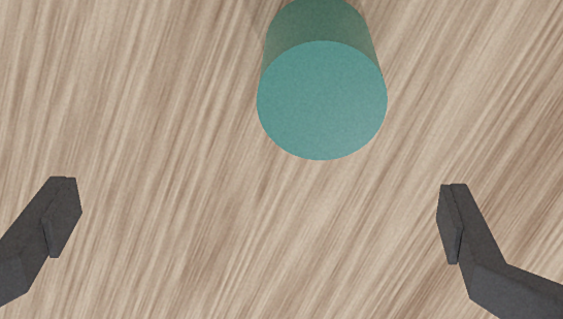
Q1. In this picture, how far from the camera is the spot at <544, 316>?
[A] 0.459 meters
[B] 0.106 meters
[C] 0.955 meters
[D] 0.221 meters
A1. [B]

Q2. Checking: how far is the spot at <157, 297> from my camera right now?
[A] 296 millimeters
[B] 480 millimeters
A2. [A]

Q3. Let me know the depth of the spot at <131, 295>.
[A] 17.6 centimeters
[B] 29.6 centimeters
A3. [B]

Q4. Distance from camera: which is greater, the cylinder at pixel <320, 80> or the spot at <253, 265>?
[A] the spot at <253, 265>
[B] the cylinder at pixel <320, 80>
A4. [A]

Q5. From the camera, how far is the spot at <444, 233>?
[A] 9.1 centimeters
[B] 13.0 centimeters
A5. [B]

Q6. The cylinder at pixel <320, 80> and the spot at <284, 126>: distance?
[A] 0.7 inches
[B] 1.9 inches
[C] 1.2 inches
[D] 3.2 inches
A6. [A]

